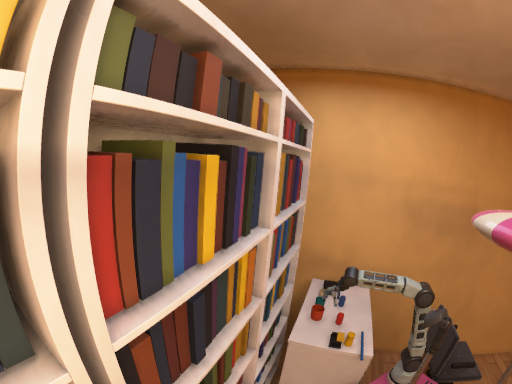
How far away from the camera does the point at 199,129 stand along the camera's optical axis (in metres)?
0.565

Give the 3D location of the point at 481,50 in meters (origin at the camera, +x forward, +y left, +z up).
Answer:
(0.869, -1.399, 0.878)

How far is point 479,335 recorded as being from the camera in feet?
5.069

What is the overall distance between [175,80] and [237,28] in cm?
131.3

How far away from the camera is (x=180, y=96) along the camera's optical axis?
1.371 feet

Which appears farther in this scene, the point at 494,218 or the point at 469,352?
the point at 469,352

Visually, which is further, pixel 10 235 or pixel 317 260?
pixel 317 260

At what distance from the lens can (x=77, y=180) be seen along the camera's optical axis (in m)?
0.212

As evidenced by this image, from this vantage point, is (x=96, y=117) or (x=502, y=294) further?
(x=502, y=294)

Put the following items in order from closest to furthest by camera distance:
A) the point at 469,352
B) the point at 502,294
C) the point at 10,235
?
the point at 10,235
the point at 469,352
the point at 502,294

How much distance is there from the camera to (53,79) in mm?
206

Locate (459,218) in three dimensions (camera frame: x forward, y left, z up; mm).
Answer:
(1642, -1808, -235)

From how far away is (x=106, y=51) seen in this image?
254 millimetres

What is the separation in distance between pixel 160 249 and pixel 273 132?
0.599 meters

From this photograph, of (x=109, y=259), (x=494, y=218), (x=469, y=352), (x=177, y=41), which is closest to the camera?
(x=109, y=259)

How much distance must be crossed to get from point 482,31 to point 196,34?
148.0 centimetres

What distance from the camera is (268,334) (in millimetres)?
1417

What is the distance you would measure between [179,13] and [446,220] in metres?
2.336

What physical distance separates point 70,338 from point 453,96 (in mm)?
2583

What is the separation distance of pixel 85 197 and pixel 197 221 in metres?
0.325

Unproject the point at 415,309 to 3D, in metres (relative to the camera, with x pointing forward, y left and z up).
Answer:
(0.986, -0.831, -0.612)

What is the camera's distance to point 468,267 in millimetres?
1620

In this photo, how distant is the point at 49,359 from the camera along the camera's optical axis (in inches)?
7.35
